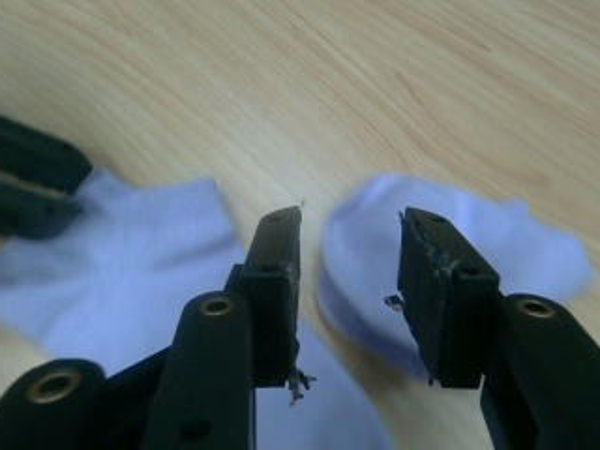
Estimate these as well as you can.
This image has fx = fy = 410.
How much farther off is the flat sock located at (128, 263) than point (469, 291)? Roughly is fine. Tell me briefly.
Answer:
About 0.09 m.
Depth of point (248, 23) from the viewer? Roughly is fine. Tell me briefly.
Answer:
0.24 m from the camera.
Point (439, 119) — depth? Roughly is fine. Tell me briefly.
Answer:
Estimated at 0.21 m.
Find the real distance, not the image one, between point (469, 291) and the flat sock located at (128, 263). Roughly is fine. Tell me briefly.
Answer:
Roughly 0.14 m in a straight line.
For my depth test, please say which of point (317, 51) and point (495, 180) is the farther object. Answer in a sentence.
Answer:
I think point (317, 51).
Say the depth of point (132, 315). Roughly is fine. Answer in a sentence.
Answer:
I'd say 0.16 m.
For this image, determine the depth of point (559, 145). Roughly is fine. Tell me briefly.
Answer:
Roughly 0.21 m from the viewpoint.
